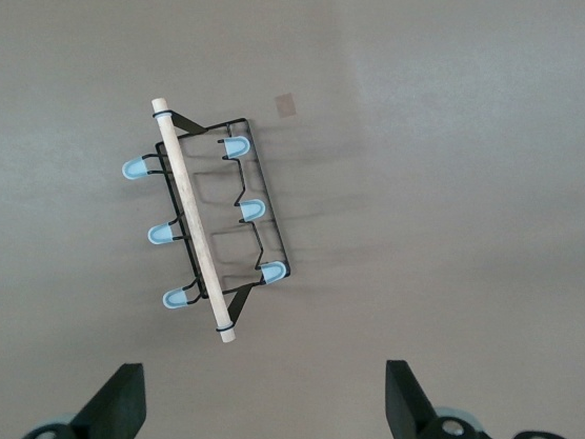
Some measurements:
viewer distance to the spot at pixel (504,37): 53.8 centimeters.
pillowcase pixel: Not in this picture.
